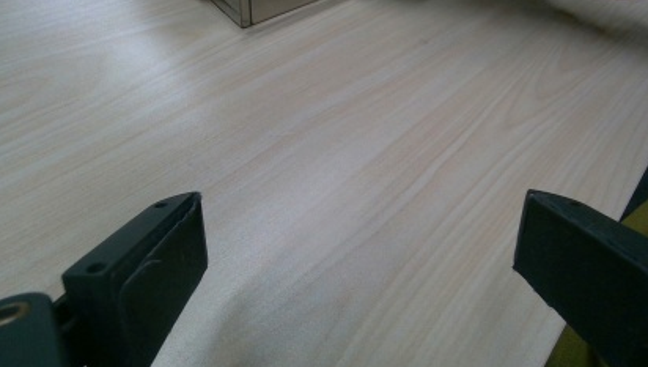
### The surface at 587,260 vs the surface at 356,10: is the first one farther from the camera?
nope

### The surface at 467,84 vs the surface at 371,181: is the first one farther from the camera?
yep

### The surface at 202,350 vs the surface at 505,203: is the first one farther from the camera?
nope

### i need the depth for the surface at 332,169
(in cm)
approx. 16.5 cm

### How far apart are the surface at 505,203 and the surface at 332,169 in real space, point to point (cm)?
approx. 8.6 cm

